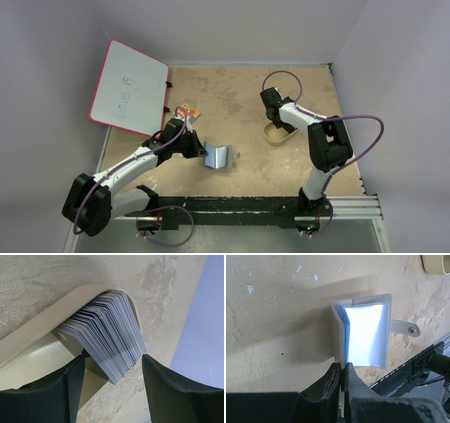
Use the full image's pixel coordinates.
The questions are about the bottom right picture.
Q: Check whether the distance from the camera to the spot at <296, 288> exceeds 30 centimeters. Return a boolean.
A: False
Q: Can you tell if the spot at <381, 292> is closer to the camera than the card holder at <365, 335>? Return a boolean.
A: False
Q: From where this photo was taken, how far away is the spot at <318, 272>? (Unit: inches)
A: 7.2 inches.
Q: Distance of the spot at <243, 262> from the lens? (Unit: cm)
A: 14.3 centimeters.
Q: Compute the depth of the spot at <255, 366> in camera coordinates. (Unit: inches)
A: 7.0 inches.
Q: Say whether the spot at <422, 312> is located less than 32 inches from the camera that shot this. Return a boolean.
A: True
